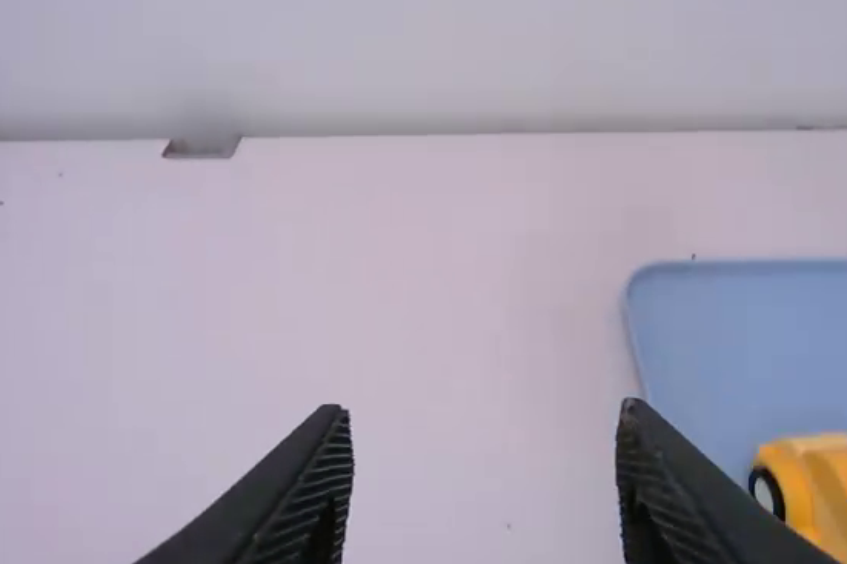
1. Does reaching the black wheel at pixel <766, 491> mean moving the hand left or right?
right
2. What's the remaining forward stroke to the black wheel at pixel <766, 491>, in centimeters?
13.8
